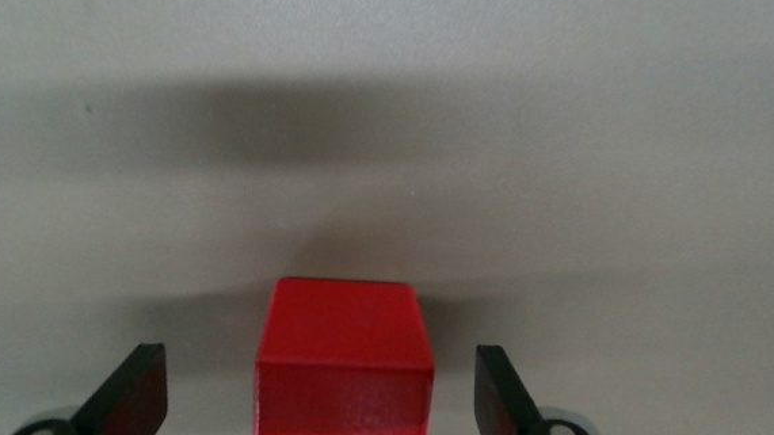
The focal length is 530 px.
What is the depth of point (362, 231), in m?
0.182
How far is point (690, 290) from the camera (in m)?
0.195
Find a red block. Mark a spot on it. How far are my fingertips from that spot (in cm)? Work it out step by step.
Where the fingertips would meet: pixel (322, 357), depth ≈ 16.4 cm
Red block: pixel (343, 366), depth ≈ 14.2 cm
Forward = object depth - fingertip depth = 14.2 - 16.4 = -2.2 cm
Right of the fingertips ≈ 0.7 cm
Down from the fingertips ≈ -0.6 cm
Straight-line distance = sqrt(forward^2 + right^2 + down^2) = sqrt((-2.2)^2 + 0.7^2 + (-0.6)^2) = 2.4 cm
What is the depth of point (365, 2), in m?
0.163
